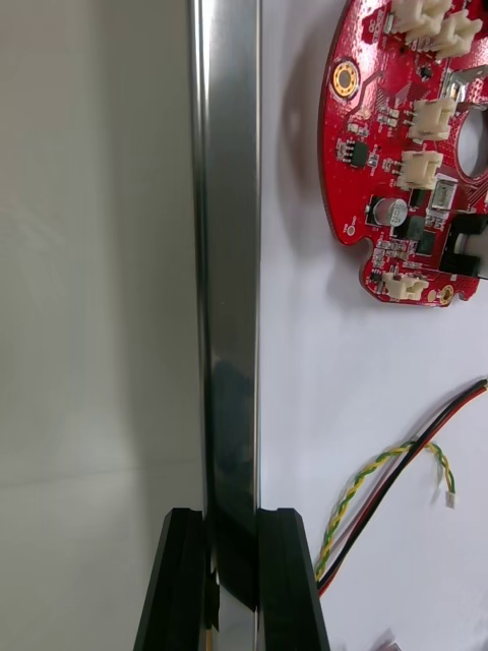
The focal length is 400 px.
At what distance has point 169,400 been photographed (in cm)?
13.4

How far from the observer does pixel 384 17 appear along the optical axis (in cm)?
10.9

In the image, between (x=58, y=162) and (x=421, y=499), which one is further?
(x=421, y=499)

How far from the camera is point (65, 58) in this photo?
0.10 m

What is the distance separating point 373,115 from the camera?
11.8 centimetres

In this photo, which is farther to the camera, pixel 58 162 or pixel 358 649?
pixel 358 649

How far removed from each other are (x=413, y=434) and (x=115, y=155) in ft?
0.54

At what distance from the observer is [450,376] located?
178mm

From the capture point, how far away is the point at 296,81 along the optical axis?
11.8cm

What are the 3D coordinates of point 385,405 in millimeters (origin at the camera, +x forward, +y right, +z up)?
(170, 64, -34)

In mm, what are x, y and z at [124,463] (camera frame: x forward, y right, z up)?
(136, -38, -47)

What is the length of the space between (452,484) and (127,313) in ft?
0.60

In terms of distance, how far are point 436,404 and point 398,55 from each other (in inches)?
5.45

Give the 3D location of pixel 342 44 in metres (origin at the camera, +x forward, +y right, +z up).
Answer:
(0.108, 0.029, 0.077)

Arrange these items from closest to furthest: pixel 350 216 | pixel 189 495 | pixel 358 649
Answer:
pixel 350 216 < pixel 189 495 < pixel 358 649

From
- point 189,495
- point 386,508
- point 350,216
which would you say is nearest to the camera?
point 350,216

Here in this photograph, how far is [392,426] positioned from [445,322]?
0.164 ft

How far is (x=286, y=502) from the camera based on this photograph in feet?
0.55

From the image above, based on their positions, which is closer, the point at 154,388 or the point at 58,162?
the point at 58,162

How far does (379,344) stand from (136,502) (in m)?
0.11

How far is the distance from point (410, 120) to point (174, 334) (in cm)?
9.8

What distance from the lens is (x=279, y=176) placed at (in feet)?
0.41

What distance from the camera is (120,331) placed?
123mm
